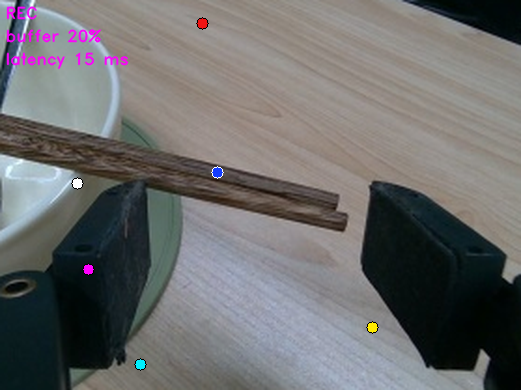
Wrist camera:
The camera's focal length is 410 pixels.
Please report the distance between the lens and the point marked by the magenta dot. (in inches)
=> 2.4 inches
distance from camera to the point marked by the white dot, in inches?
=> 3.7 inches
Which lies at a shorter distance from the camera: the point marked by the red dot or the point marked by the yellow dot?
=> The point marked by the yellow dot
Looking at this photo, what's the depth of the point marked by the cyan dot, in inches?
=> 5.5 inches
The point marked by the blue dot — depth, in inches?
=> 3.6 inches
